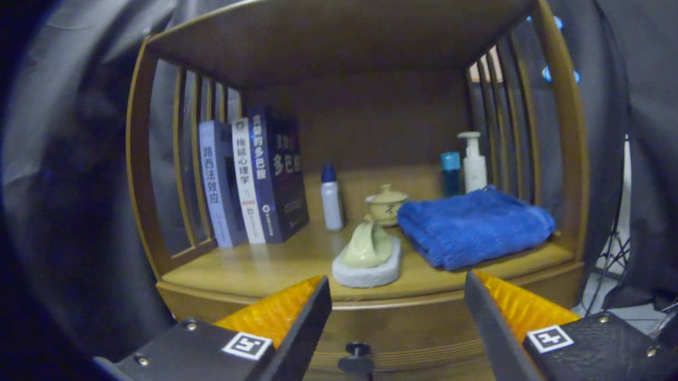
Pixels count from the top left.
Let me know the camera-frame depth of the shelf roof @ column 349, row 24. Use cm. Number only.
32.5
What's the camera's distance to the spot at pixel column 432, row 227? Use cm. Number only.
28.9
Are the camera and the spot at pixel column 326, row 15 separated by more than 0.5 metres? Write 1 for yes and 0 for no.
0
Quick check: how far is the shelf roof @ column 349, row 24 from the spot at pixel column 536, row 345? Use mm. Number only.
440
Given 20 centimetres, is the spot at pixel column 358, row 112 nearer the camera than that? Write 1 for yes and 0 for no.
0
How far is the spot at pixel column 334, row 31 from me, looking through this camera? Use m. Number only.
0.346
